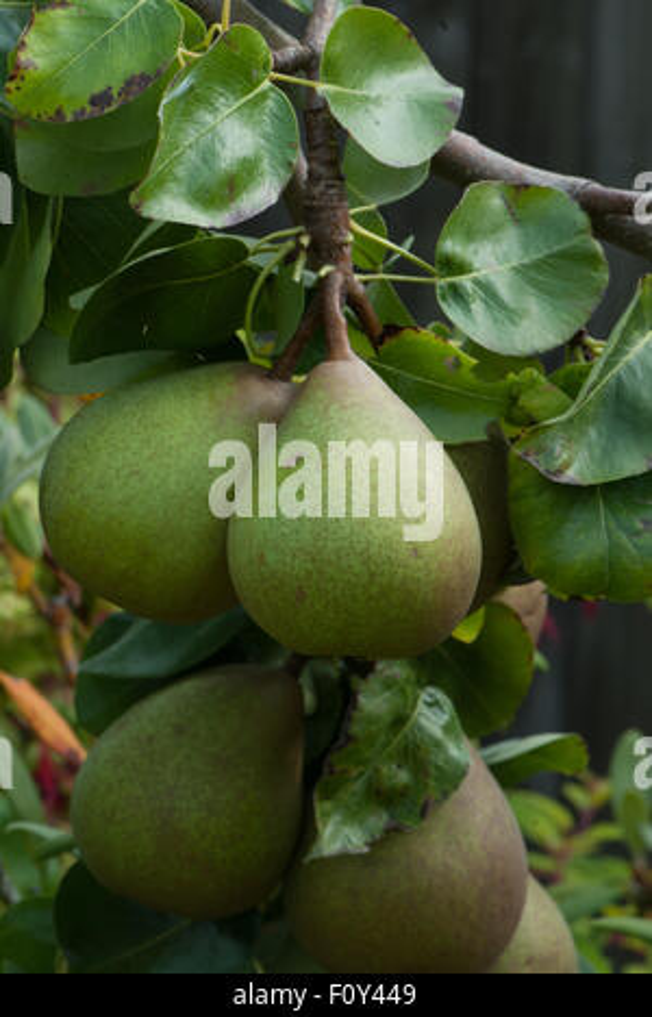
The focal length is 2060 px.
how far the spot at pixel column 437, row 774 from the leaf stem at column 394, row 248
Tell me briefly.
=> approx 20.0 centimetres
Compute the depth of the leaf stem at column 394, row 248 in camera coordinates. Tell me briefly.
=> Close to 68.3 centimetres.
Between the leaf at column 222, row 140 and the ripe pear at column 350, row 550, how far is it? Tell me briefly.
=> 13.1 centimetres or so.
For this image, determine the depth of the leaf at column 222, row 140. Tell me briefly.
=> 61.8 centimetres, roughly.
If I drew a straight line from the spot at pixel column 68, row 463 to the spot at pixel column 196, row 296, how long would it be? Tell me briefly.
=> About 7.0 centimetres apart.
distance from camera to the spot at pixel column 196, row 142? Tell me briefly.
=> 61.2 centimetres.
